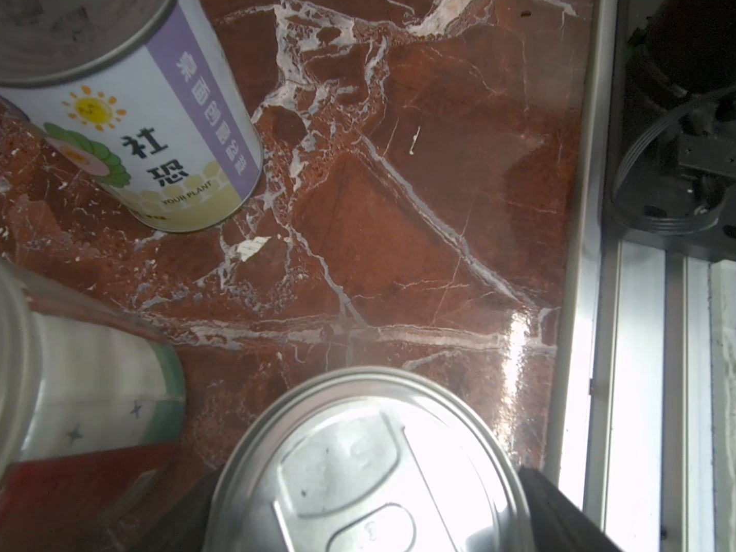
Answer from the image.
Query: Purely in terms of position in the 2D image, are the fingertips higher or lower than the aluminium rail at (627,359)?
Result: lower
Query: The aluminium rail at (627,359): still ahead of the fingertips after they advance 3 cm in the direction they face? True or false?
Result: true
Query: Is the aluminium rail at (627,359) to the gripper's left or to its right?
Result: right
